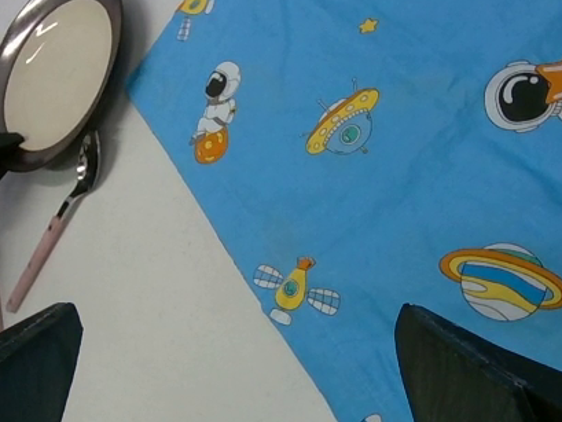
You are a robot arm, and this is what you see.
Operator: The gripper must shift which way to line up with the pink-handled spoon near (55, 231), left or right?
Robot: left
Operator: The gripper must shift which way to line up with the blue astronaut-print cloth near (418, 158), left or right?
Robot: right
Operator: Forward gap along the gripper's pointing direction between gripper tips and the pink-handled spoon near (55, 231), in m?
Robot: 0.269
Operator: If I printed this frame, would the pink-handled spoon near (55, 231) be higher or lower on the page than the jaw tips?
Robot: higher
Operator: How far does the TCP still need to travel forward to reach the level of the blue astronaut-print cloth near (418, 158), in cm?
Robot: 15.6
